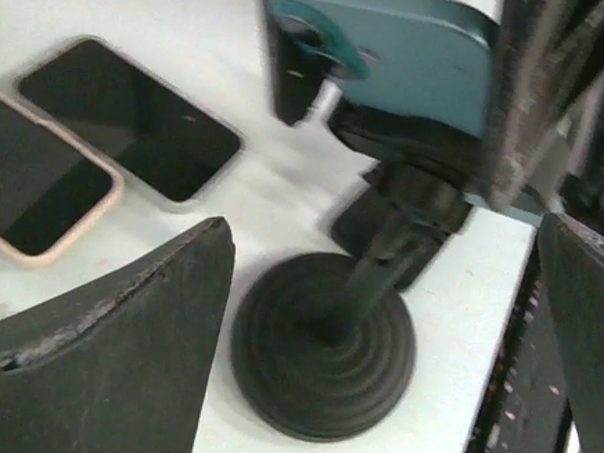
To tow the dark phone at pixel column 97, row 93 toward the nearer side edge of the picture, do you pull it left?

yes

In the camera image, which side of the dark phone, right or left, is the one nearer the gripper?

right

